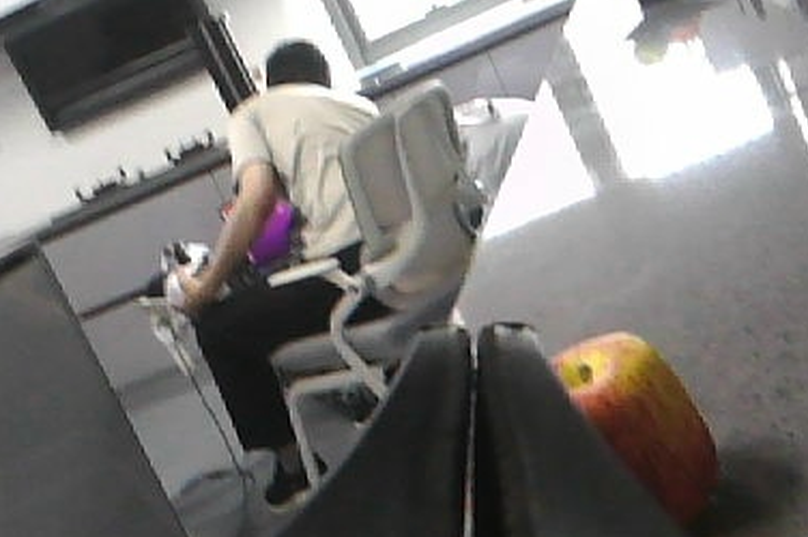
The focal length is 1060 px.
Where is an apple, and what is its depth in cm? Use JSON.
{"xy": [617, 379], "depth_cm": 37.3}
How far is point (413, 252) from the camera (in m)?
2.354
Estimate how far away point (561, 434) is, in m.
0.095
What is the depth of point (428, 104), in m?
2.418
